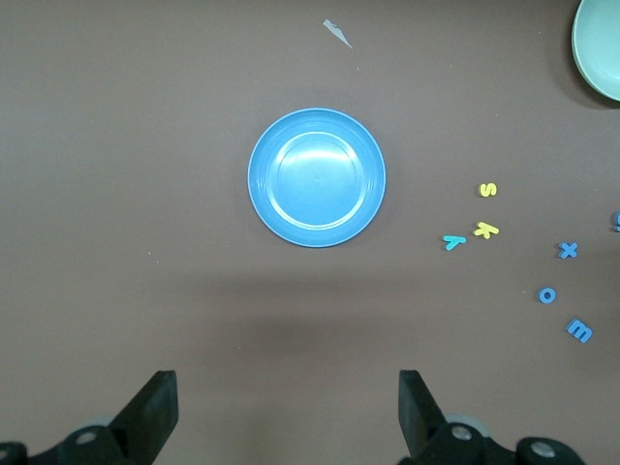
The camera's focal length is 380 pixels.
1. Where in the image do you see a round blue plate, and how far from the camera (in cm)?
(318, 178), 55.4 centimeters
